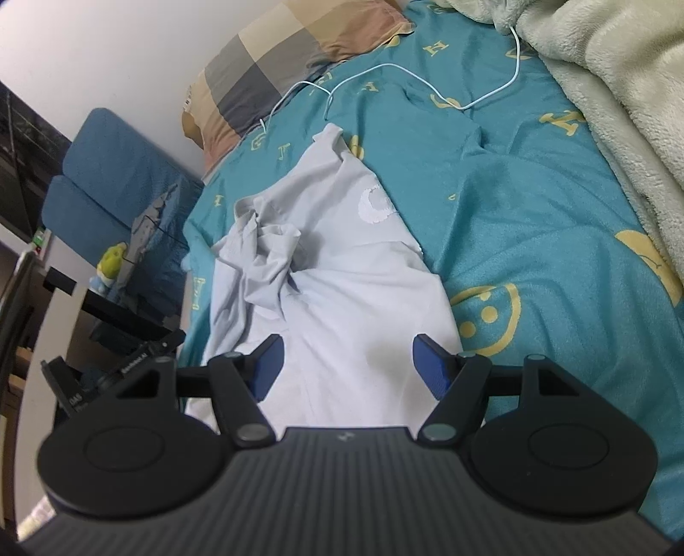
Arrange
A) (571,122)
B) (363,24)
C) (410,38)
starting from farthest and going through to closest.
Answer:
(363,24) → (410,38) → (571,122)

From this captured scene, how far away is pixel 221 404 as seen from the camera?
6.6 cm

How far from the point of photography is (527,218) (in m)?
0.23

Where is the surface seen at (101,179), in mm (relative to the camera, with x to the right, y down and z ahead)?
(-1071, -374, 1036)

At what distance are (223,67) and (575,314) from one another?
1.05 m

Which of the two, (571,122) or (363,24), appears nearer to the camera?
(571,122)

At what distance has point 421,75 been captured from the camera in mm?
455

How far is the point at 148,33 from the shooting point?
75.1cm

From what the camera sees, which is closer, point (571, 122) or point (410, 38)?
point (571, 122)

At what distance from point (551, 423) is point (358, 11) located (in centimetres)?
95.1

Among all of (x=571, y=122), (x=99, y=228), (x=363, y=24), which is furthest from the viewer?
(x=99, y=228)

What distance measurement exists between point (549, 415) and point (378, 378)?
16.4 centimetres

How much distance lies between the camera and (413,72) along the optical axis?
1.552 feet

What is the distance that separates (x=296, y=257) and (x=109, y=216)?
1.32 meters

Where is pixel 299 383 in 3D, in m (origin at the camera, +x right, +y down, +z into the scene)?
(-0.042, 0.102, 0.262)

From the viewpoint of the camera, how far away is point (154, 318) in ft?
3.46

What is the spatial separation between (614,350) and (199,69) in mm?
1316

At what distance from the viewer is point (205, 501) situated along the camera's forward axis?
0.04 meters

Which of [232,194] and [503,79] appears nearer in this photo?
[503,79]

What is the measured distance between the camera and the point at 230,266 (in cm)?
35.6

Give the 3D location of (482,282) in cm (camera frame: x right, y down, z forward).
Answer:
(10.1, 1.3, 22.3)

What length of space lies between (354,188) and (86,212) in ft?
4.59

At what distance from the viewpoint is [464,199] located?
0.26m
